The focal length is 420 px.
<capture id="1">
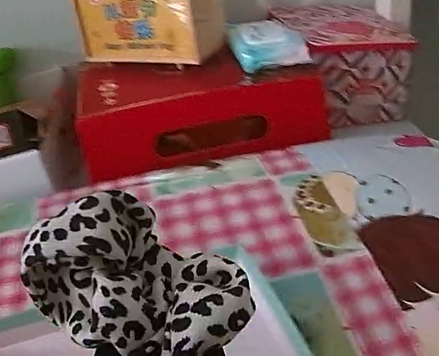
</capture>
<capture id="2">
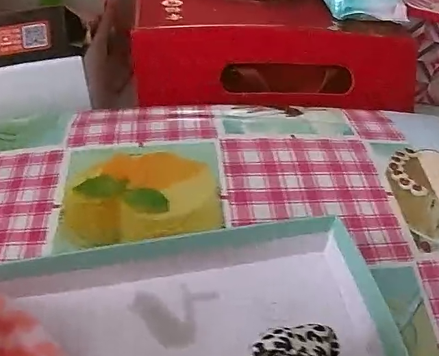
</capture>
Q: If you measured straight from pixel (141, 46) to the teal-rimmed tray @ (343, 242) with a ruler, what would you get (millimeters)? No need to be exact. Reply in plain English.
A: The distance is about 293 mm.
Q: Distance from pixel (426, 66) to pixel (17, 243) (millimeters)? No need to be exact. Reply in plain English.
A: Around 546 mm, point to point.
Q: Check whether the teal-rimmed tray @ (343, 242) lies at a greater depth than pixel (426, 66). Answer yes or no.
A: no
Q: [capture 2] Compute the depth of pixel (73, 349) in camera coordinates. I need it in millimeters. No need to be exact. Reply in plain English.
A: Looks like 202 mm.
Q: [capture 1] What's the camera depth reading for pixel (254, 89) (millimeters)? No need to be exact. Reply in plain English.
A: It's 542 mm away.
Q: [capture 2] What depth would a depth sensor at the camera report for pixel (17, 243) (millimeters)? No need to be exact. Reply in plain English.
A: Depth: 256 mm.
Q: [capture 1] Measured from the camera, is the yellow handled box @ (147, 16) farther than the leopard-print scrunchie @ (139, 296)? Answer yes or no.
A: yes
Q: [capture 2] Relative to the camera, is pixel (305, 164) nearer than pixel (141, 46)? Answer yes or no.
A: yes
